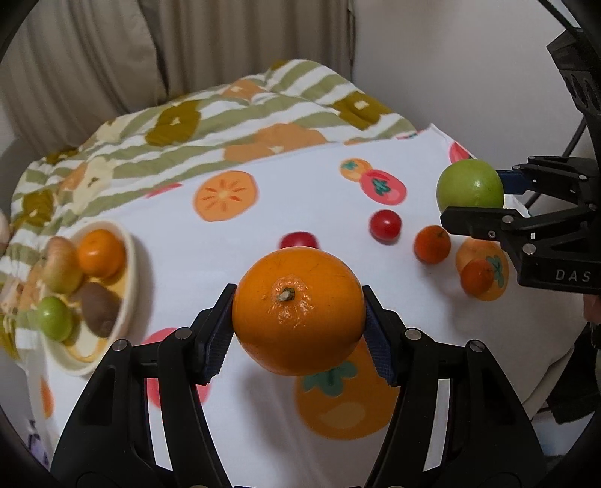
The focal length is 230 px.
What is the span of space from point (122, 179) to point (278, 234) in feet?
2.214

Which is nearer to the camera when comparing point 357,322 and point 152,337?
point 357,322

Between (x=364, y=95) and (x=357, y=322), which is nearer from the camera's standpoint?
(x=357, y=322)

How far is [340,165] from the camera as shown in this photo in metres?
0.297

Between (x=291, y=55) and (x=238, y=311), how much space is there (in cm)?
137.1

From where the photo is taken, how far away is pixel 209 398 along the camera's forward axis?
0.467 ft

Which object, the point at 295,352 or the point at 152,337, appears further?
the point at 152,337

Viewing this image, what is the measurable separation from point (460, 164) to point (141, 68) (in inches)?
47.02

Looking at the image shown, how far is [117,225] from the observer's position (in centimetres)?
20.8

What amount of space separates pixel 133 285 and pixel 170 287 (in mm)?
40

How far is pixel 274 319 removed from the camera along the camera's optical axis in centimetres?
7.9

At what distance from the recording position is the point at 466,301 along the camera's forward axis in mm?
180

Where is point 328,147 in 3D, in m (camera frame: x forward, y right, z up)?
(0.324, 0.043, 0.121)

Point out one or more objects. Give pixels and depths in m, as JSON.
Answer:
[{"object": "glossy orange", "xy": [299, 311], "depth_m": 0.080}]

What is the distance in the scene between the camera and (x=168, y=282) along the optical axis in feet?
0.672

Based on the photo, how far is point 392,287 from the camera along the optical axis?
0.647 ft

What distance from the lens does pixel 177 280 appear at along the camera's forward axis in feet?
0.678

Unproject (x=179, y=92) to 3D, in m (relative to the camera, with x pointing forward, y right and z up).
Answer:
(0.920, -0.617, 0.710)
